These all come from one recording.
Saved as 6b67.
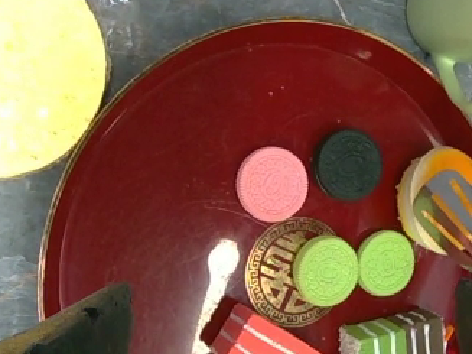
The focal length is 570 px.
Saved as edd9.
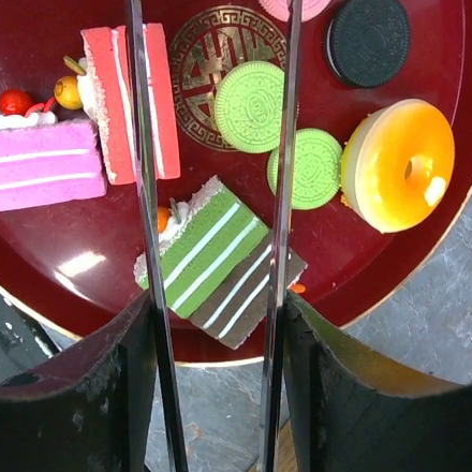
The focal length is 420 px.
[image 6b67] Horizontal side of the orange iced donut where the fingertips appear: left
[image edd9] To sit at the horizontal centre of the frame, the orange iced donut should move left.
